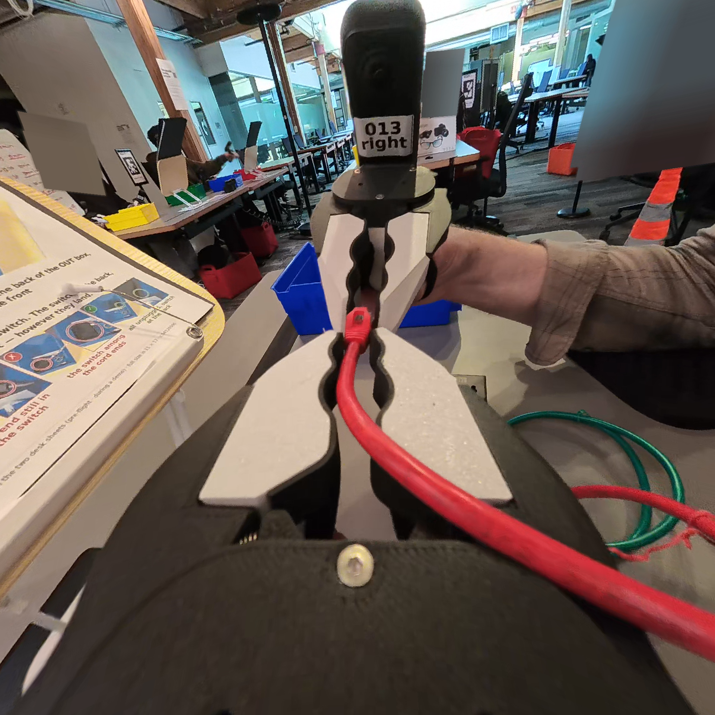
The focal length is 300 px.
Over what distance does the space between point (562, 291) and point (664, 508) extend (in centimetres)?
19.0

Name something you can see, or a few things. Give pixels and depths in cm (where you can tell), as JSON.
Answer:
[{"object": "green cord", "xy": [674, 477]}, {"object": "tilted instruction board", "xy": [95, 348], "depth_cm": 20.8}, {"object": "blue bin", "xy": [301, 294], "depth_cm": 47.8}, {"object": "red ethernet cord", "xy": [464, 499]}]

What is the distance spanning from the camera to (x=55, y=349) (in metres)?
0.196

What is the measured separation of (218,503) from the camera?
0.203 feet

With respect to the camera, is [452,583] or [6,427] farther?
[6,427]

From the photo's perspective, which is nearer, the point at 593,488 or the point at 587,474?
the point at 593,488

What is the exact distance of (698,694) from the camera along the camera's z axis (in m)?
0.169

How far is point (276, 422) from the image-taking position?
0.264ft

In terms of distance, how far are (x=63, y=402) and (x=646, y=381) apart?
49.5cm

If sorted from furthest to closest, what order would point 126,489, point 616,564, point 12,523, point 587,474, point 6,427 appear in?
point 126,489 → point 587,474 → point 616,564 → point 6,427 → point 12,523

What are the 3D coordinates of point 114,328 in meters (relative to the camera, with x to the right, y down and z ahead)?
(-0.181, -0.022, 0.224)

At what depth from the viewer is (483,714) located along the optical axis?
3.6 cm

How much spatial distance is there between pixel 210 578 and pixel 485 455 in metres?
0.060

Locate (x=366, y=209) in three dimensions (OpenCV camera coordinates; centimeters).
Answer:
(0.6, -10.1, 20.5)

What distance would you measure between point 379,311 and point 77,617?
13.6cm

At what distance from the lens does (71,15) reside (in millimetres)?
4337

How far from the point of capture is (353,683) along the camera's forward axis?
0.038 metres

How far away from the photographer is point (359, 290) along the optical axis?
22.1cm
